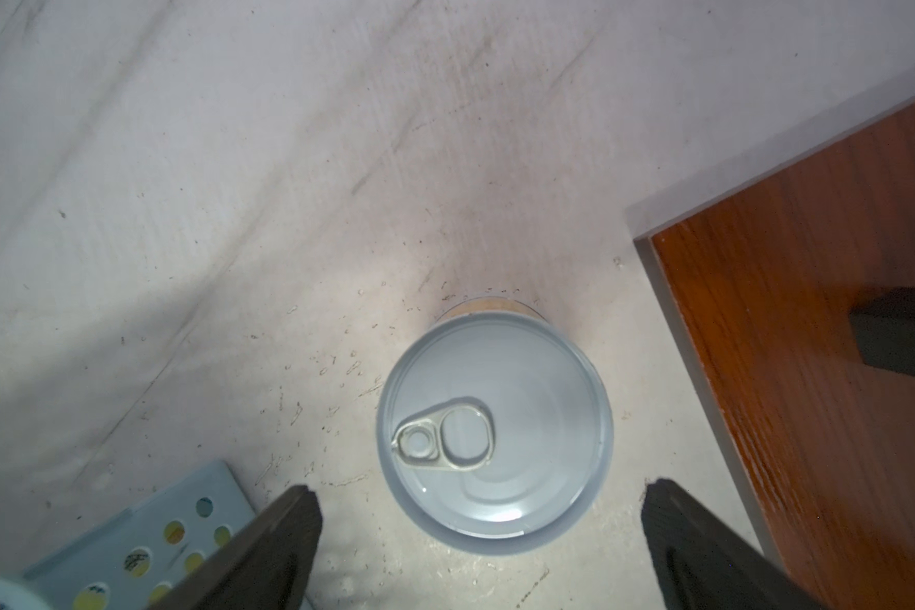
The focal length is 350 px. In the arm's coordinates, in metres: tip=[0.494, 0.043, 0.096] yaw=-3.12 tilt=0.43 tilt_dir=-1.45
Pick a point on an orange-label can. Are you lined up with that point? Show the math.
Orange-label can: at (495, 435)
Going straight down, the gripper lands at: (483, 466)
Offset right in the image ≈ 0.004 m
Offset up in the image ≈ 0.010 m
Image right, in the arm's axes = (cos(yaw), sin(yaw)) = (cos(-3.12), sin(-3.12)) = (-1.000, -0.022)
Image up, in the arm's axes = (-sin(yaw), cos(yaw)) = (0.022, -1.000)
Move = offset right × image right + offset up × image up = 0.004 × (-1.000, -0.022) + 0.010 × (0.022, -1.000) = (-0.004, -0.010) m
Target = tip + move = (0.494, 0.043) + (-0.004, -0.010) = (0.490, 0.033) m
Distance to move = √((-0.004)² + (-0.010)²) = 0.011 m
Lined up (within 0.02 m)? 0.011 < 0.02, so yes
